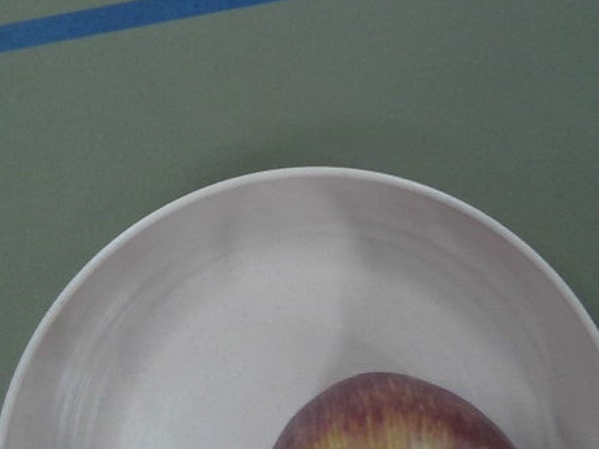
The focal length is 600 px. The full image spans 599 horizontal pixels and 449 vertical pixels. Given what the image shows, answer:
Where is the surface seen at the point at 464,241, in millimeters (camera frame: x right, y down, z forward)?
(53, 5, 192)

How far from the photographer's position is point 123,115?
0.212m

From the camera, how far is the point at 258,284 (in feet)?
0.681

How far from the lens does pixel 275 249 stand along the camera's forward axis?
20.5cm

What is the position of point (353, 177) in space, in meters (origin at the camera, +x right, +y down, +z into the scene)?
(0.017, -0.015, 0.188)

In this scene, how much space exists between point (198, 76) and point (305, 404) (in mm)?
119

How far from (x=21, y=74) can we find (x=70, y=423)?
120mm

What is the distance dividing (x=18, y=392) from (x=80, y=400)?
1.9cm

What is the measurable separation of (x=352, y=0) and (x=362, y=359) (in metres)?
0.125

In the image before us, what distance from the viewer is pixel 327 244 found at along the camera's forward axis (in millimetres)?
204

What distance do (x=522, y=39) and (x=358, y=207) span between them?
0.085m

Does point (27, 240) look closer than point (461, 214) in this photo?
No

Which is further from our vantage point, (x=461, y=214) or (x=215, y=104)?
(x=215, y=104)

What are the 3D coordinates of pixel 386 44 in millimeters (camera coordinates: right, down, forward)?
(30, -63, 210)

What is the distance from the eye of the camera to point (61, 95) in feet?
0.697

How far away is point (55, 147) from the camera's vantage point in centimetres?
21.2

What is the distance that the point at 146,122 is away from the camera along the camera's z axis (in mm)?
212

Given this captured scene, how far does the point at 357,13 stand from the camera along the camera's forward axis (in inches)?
8.28

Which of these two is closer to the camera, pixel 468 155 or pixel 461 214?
pixel 461 214

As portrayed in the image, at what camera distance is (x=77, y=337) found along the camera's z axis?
19.9 cm

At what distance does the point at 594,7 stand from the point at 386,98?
0.081 meters
